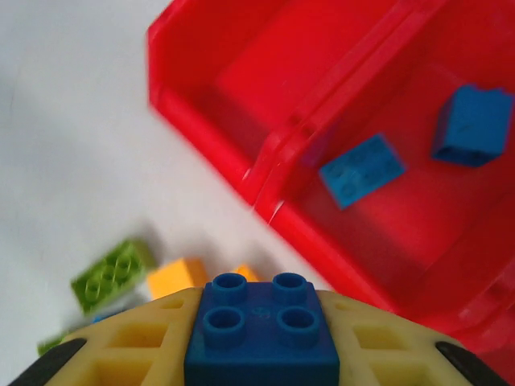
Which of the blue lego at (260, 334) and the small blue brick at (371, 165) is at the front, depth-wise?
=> blue lego
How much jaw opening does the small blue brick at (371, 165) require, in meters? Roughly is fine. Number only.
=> 0.03
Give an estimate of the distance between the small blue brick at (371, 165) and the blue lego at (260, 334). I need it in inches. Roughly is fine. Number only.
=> 7
